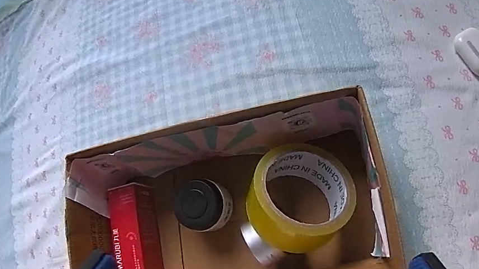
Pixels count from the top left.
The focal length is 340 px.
Question: When packing a bag, which of the small white case seen at column 478, row 50 or the yellow tape roll is the bulkier item to fit in?
Answer: the yellow tape roll

Question: Which would use up less space in a suitcase: the small white case seen at column 478, row 50 or the yellow tape roll?
Answer: the small white case

